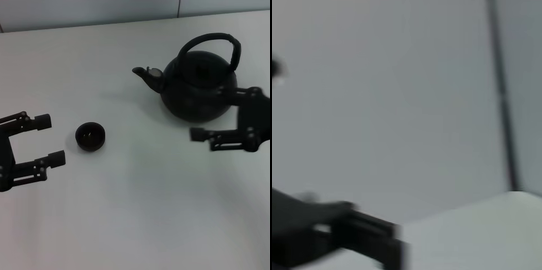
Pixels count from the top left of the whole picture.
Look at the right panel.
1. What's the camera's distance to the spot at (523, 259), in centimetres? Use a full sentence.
The z-distance from the camera to the spot at (523, 259) is 74.4 cm.
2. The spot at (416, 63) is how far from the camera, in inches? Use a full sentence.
The estimated depth of the spot at (416, 63) from the camera is 36.0 in.
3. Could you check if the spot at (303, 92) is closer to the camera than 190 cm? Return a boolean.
True
